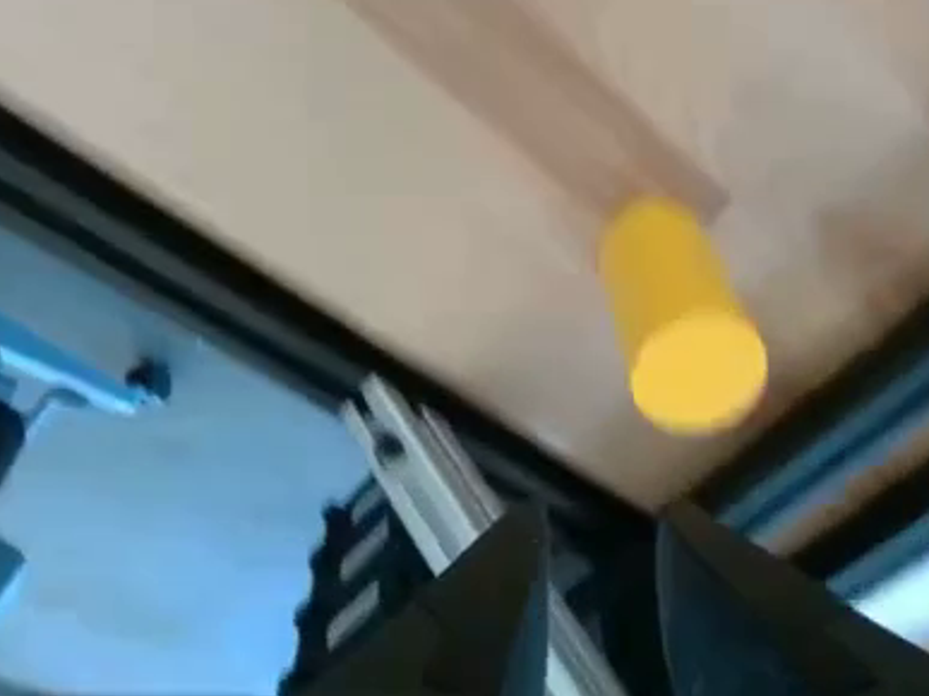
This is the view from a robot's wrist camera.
open gripper how much for the yellow cylinder? [m]
=> 0.027 metres.
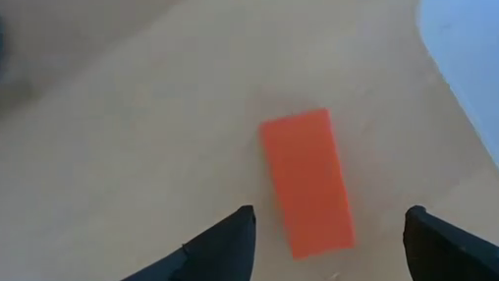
open gripper how much for the red block?
1. 0.018 metres 2. 0.030 metres 3. 0.049 metres 4. 0.081 metres
=> 2. 0.030 metres
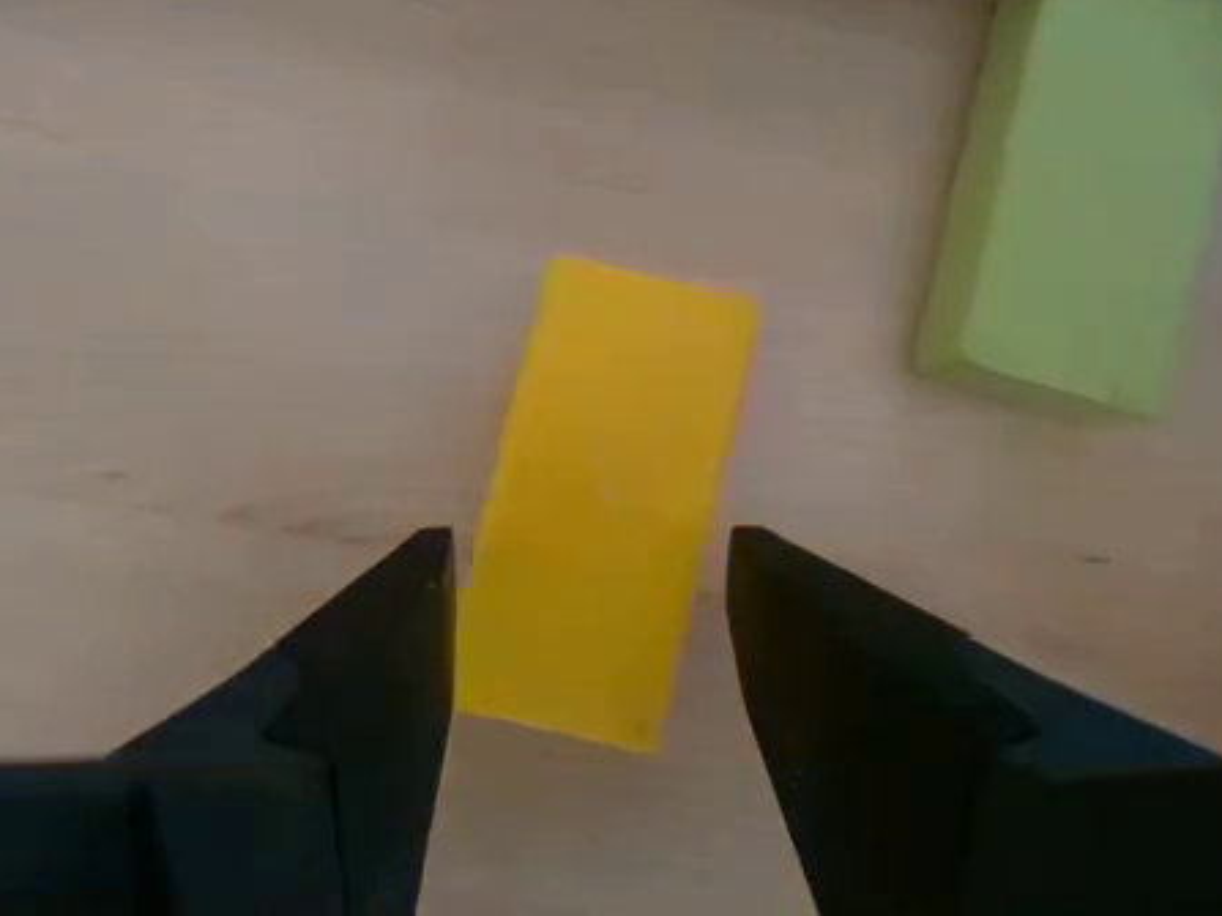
open gripper how much for the yellow block located at (605, 490)?
1. 0.030 metres 2. 0.017 metres
=> 1. 0.030 metres
